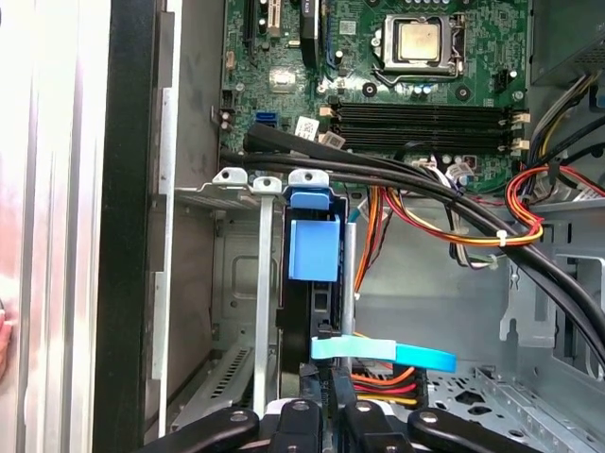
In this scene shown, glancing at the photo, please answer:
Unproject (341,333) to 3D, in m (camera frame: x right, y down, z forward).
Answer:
(0.018, 0.046, 0.169)

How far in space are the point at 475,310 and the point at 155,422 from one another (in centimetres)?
26.0

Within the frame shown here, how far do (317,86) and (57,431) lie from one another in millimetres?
371

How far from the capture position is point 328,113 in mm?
287

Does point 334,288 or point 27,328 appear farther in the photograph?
point 27,328

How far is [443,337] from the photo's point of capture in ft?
1.02

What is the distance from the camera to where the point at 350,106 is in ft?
0.97

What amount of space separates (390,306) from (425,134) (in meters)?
0.14

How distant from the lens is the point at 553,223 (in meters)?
0.26

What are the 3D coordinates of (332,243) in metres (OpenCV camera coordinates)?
(0.013, 0.005, 0.161)

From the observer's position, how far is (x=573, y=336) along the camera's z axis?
0.955ft

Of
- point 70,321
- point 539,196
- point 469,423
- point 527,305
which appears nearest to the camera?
point 469,423

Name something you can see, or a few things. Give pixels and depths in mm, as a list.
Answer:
- drive cage (237, 284): 314 mm
- disk (312, 247): 161 mm

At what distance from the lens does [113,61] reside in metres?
0.15

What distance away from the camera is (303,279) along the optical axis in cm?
16.1

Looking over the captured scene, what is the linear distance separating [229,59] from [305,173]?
0.19m

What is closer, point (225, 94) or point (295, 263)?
point (295, 263)

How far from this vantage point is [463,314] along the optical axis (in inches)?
12.26
